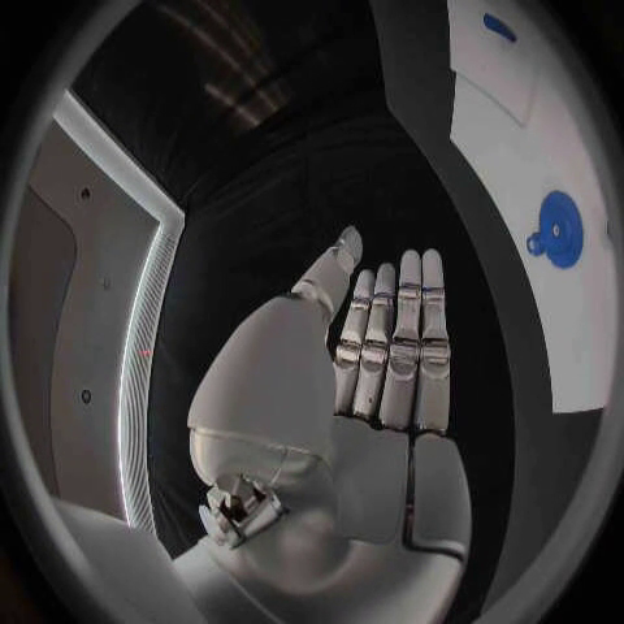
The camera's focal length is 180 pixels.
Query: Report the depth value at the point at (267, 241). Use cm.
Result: 86 centimeters, roughly.
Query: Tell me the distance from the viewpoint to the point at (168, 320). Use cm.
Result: 106 centimeters.
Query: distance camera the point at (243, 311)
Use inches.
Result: It's roughly 31 inches from the lens.
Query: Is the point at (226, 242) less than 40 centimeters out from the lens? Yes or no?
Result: no
